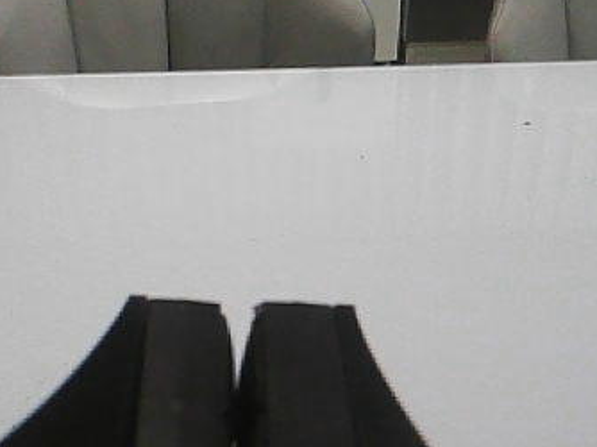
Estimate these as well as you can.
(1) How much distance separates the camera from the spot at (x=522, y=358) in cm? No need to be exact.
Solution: 45
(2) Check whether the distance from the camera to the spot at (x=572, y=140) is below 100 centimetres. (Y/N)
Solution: Y
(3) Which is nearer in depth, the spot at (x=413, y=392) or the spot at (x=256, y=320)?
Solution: spot at (x=256, y=320)
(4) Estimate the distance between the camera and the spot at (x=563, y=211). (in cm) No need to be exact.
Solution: 60
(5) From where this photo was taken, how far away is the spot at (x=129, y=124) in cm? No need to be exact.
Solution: 75
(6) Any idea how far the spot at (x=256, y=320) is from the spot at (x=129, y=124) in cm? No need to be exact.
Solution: 66
